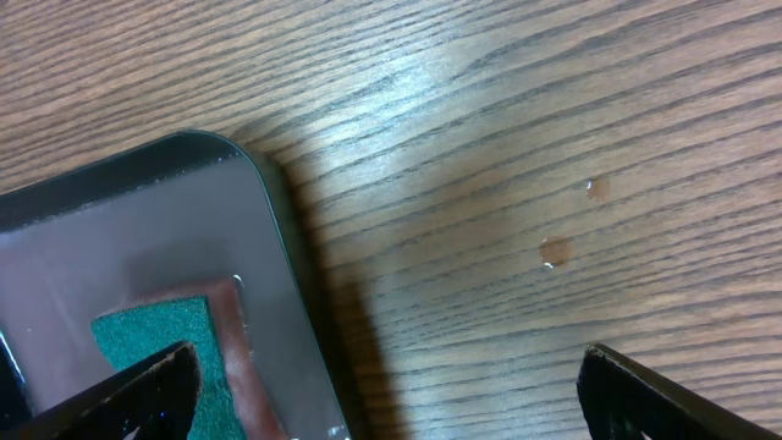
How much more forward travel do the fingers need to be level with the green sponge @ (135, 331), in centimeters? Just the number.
6.7
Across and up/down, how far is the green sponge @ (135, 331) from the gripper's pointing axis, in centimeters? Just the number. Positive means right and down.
-11.4, 4.8
